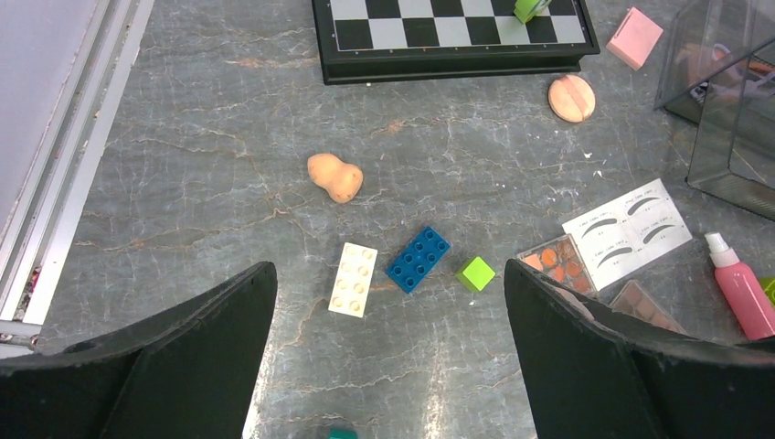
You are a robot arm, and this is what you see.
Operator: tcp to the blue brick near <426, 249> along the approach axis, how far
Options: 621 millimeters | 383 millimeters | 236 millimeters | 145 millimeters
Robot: 145 millimeters
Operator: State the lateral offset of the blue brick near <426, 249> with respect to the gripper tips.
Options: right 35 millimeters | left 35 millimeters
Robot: right 35 millimeters
